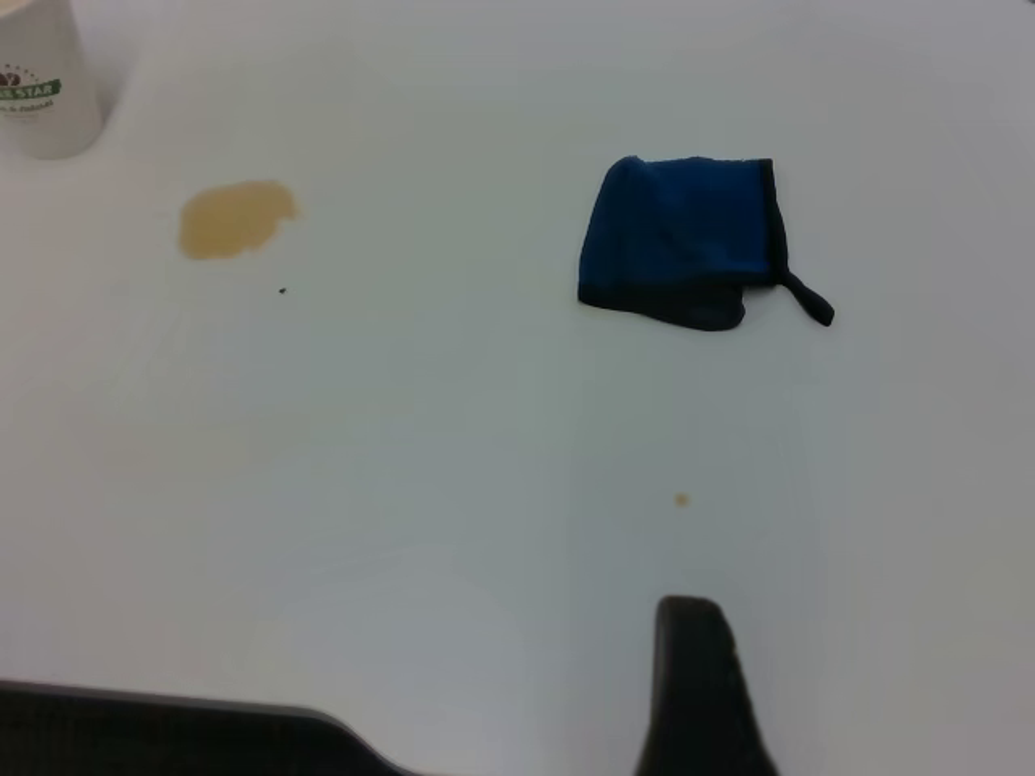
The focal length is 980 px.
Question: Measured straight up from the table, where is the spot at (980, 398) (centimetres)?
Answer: About 0.0cm.

